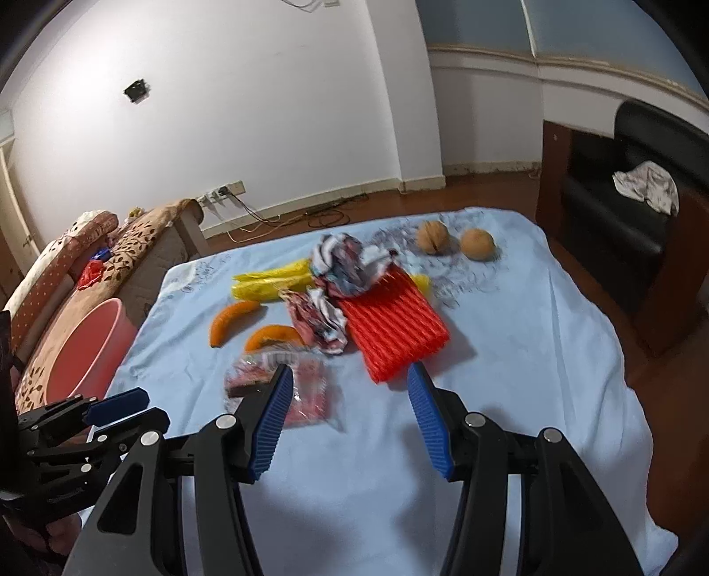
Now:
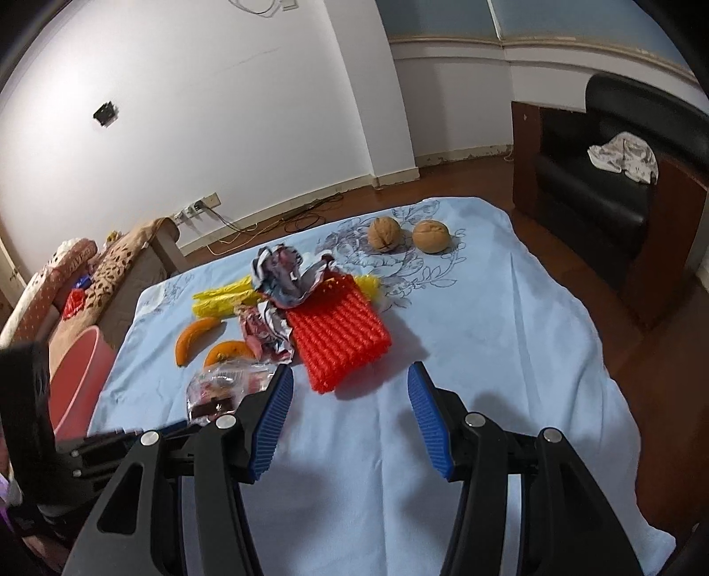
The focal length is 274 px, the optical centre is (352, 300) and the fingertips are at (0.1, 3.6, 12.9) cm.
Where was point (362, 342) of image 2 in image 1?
[424, 335]
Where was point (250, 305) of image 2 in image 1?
[297, 291]
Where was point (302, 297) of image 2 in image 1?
[364, 288]
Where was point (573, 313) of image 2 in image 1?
[603, 329]
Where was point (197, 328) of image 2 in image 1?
[237, 309]
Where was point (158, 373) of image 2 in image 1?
[188, 352]
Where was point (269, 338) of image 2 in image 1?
[320, 325]
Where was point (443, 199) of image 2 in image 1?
[487, 210]
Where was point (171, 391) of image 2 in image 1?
[203, 372]
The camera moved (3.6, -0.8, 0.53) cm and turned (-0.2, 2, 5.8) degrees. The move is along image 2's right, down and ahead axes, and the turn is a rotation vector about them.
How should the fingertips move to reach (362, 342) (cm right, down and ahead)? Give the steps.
Same point in image 1: (424, 335)
Lens distortion: small
With the camera's turn undone = (424, 335) rotated by (0.2, -2, -5.8) degrees = (417, 327)
Disparity in x = 417 - 362 = 55 px
Pixels from centre = 417 - 352 = 65 px
Depth = (focal length × move right - pixels from centre × move ahead) / disparity = (274 × 3.6 - 65 × 0.53) / 55 = (986.4 - 34.45) / 55 = 951.95 / 55 = 17.3 cm
Right of the camera = (x - centre x) × depth / focal length = (362 - 352) × 17.3 / 274 = 0.6 cm
Down from the camera = (y - centre y) × depth / focal length = (342 - 300) × 17.3 / 274 = 2.7 cm
From the fingertips = (right, down, depth) - fingertips = (0.6, 2.7, 17.3) - (0.1, 3.6, 12.9) = (0.5, -0.9, 4.4) cm
Between the fingers? no
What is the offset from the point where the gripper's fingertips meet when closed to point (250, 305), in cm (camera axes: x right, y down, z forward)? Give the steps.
Same point in image 1: (297, 291)
Lens distortion: too large to triangulate
Depth ≈ 25.8 cm
Right of the camera ≈ -10.1 cm
Down from the camera ≈ 0.5 cm
From the fingertips = (right, down, depth) - fingertips = (-10.1, 0.5, 25.8) - (0.1, 3.6, 12.9) = (-10.2, -3.1, 12.9) cm
Between the fingers? no
